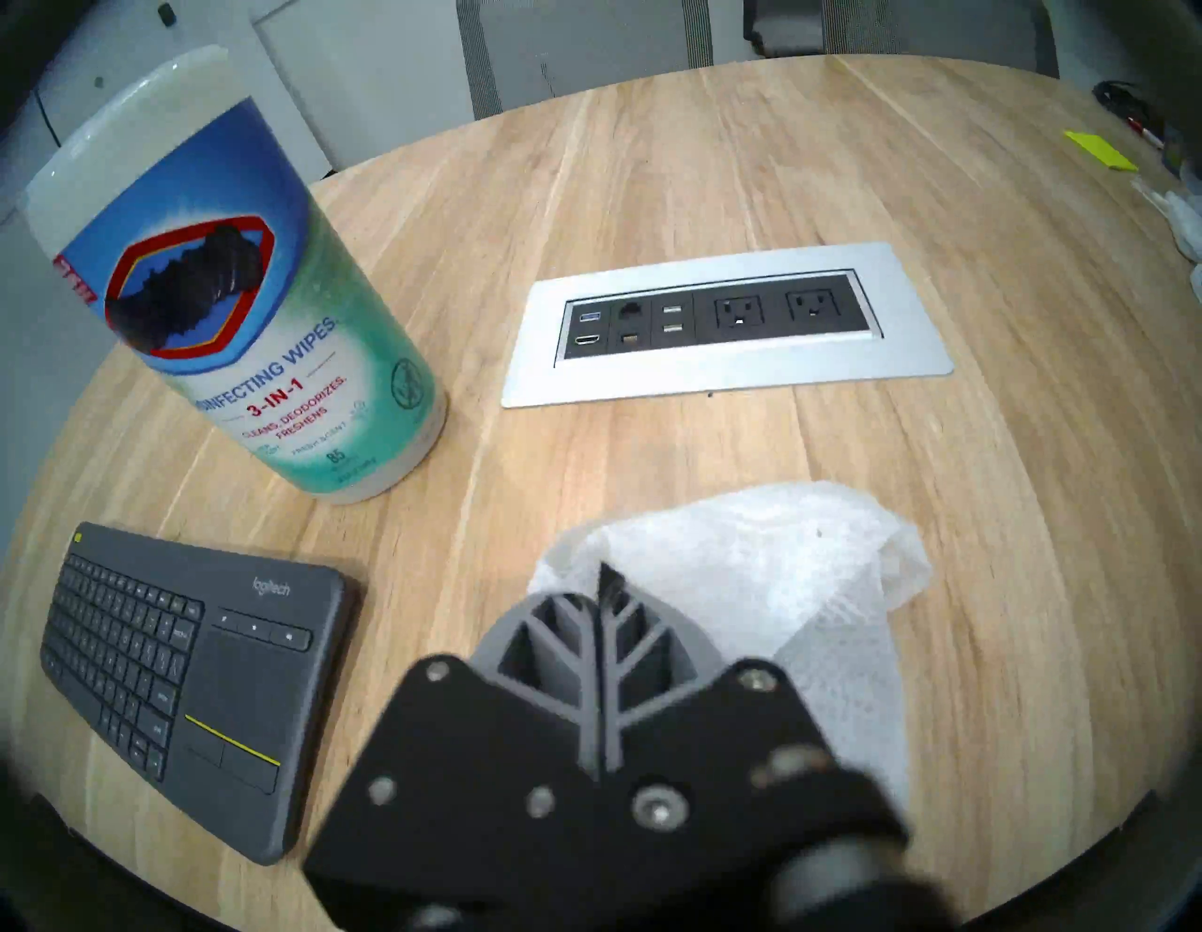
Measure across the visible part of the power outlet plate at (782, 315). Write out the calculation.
Physical size ≈ 24.7 cm
Edge pixels: (517, 338), (922, 307)
Size in the image = √((922 − 517)² + (338 − 307)²) = 406 px
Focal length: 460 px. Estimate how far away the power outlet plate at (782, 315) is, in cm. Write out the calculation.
Distance = focal length × physical size / size in the image = 460 × 24.7 / 406 = 28.0 cm
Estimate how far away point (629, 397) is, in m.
0.25
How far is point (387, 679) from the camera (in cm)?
19.2
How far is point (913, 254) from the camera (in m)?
0.27
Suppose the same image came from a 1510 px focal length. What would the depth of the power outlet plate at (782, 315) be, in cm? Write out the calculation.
Distance = focal length × physical size / size in the image = 1510 × 24.7 / 406 = 91.9 cm
